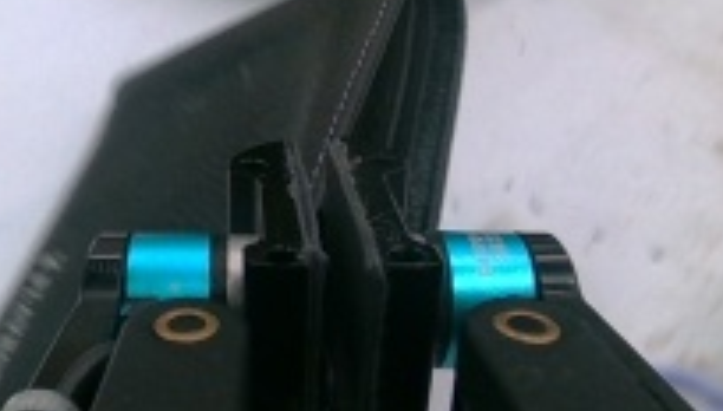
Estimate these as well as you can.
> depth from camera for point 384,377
86 millimeters
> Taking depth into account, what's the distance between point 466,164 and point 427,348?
135 millimeters
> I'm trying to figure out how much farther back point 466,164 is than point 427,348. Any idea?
131 millimeters
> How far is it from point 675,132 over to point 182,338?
195 millimeters
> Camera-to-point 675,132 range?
233 millimeters
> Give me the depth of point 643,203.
213 millimeters
